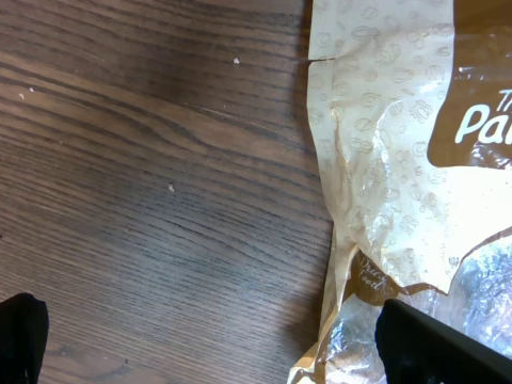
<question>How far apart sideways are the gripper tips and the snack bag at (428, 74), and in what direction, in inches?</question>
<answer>Right by 2.8 in.</answer>
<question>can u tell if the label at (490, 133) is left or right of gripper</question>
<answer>Right.</answer>
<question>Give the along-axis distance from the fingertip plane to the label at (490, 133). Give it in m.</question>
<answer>Approximately 0.041 m.</answer>
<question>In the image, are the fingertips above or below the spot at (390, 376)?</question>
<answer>Above.</answer>
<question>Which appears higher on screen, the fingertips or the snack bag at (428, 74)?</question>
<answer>The snack bag at (428, 74).</answer>
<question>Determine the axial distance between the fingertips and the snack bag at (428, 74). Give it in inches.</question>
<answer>Approximately 1.8 in.</answer>
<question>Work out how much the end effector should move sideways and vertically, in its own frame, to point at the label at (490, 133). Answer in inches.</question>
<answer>Right by 3.7 in; up by 1.6 in.</answer>
